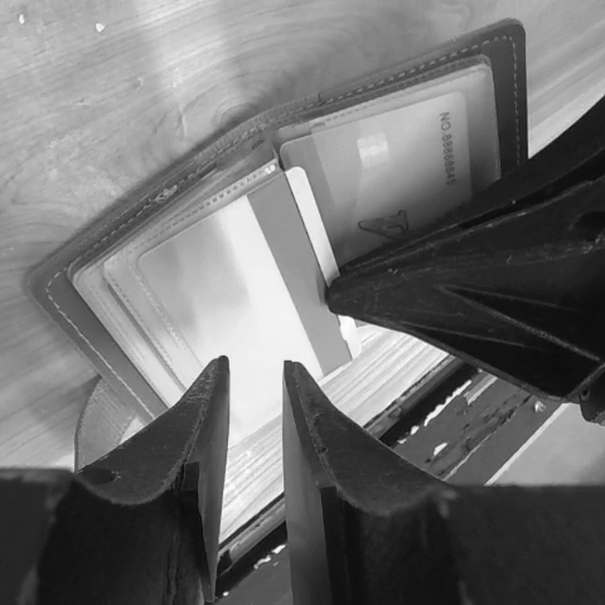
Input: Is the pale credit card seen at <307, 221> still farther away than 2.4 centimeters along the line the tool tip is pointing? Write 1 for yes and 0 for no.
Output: 1
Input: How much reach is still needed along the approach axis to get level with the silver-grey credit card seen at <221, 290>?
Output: 2.7 centimeters
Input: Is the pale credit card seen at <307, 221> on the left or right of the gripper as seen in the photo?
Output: right
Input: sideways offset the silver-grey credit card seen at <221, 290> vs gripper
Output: left: 1.1 centimeters
